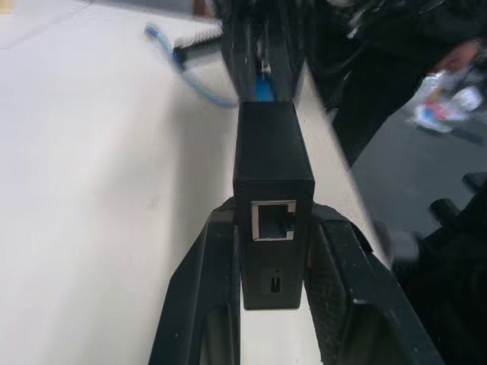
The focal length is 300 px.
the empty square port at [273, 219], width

1.1cm

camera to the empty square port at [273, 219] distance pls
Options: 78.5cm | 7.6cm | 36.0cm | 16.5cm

7.6cm

